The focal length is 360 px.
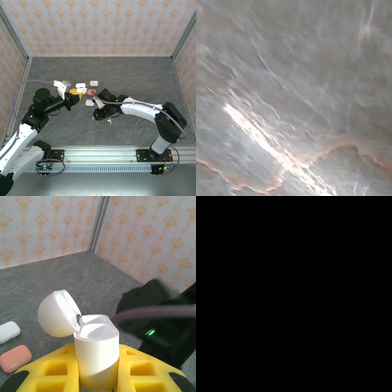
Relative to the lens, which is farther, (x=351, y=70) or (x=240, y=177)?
(x=240, y=177)

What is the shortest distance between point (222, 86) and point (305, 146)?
45mm

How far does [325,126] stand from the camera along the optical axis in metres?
0.14

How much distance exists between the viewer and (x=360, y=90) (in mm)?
134

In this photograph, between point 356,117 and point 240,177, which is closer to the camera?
point 356,117

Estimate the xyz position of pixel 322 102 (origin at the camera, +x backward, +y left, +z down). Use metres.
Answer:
(-0.140, -0.011, 0.002)

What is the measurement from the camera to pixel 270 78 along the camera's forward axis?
14.8 cm

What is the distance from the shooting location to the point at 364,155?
0.14 meters

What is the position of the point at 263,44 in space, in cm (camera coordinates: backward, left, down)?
(-14.8, 1.2, -2.1)

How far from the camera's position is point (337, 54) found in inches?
5.38

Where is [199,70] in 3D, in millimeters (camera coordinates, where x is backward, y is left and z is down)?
(-161, 43, -12)

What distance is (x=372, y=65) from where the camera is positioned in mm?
132

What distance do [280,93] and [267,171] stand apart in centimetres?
3.4

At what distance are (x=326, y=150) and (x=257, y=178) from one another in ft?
0.11

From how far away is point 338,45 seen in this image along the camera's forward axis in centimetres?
13.6

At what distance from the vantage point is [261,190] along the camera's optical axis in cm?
15.3

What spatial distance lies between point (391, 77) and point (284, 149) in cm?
5.1

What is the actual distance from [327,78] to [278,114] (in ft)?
0.08

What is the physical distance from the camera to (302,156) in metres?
0.14
